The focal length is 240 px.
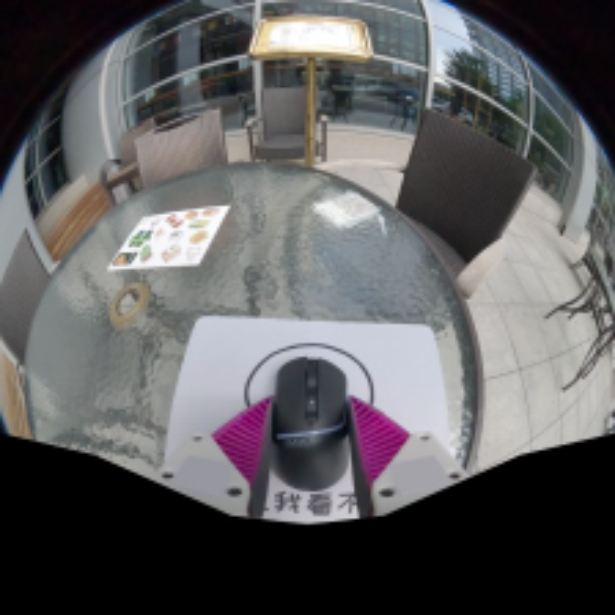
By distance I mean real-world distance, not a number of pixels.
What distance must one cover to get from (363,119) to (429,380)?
300.0 centimetres

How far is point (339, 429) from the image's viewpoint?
0.149 meters

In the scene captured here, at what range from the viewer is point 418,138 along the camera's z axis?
0.709 metres

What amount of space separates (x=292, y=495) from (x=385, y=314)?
0.210 m

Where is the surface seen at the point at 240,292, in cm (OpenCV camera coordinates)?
(-8.1, -1.7, 28.0)

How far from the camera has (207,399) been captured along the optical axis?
0.205 m

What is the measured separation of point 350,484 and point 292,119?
2431 millimetres

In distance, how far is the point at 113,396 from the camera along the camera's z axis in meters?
0.195

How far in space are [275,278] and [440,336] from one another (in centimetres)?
20.8

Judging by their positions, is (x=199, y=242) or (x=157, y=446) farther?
(x=199, y=242)

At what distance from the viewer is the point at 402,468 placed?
0.075m

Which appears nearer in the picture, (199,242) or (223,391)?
(223,391)

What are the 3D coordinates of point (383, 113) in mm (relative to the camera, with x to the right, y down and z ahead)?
(875, -2253, 2000)

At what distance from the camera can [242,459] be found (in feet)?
0.283

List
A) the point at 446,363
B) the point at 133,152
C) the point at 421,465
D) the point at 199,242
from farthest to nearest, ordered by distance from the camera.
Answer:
the point at 133,152
the point at 199,242
the point at 446,363
the point at 421,465

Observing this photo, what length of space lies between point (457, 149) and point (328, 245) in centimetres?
78.8

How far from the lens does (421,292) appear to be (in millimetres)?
280

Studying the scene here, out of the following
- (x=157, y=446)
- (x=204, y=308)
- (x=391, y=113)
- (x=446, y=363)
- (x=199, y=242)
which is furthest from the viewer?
(x=391, y=113)

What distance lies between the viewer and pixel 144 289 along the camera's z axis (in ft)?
0.937

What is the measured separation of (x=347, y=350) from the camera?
23.6cm

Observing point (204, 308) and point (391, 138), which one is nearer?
point (204, 308)

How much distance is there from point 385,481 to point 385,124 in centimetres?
315.3

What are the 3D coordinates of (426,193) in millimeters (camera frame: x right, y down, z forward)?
(490, -467, 823)
